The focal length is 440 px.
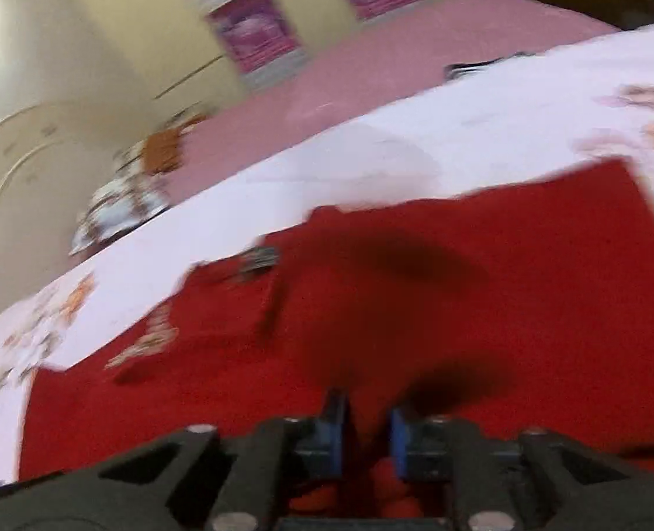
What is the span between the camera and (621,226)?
170 mm

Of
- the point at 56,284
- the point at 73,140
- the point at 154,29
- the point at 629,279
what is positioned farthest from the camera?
the point at 154,29

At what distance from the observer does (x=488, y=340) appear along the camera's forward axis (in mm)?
146

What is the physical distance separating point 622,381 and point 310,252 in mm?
159

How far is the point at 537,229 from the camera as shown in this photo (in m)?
0.186

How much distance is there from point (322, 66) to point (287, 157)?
1347 mm

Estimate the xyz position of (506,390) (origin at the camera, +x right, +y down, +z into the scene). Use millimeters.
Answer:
(60, 41, 132)

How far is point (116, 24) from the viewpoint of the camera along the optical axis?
2.097 m

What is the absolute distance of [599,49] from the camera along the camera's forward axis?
0.317 m

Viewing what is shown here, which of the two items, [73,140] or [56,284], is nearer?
[56,284]

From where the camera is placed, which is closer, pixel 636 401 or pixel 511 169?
pixel 636 401

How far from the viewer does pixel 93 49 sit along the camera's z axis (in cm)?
202.4

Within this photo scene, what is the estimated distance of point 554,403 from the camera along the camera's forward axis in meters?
0.123

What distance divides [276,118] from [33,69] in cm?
131.4

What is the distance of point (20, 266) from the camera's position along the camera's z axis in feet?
4.142

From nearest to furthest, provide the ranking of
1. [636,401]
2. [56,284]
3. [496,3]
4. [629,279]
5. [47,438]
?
[636,401], [629,279], [47,438], [56,284], [496,3]

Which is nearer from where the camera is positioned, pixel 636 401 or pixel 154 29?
pixel 636 401

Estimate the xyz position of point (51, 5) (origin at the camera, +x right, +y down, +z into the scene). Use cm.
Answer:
(-156.1, -146.1, 171.9)

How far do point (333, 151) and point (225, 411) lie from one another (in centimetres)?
27.2

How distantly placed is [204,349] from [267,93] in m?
1.888

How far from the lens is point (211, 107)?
2.496 m

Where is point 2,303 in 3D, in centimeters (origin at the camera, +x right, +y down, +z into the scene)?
(-109.5, 10.0, 115.4)

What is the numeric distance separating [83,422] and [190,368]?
0.326ft
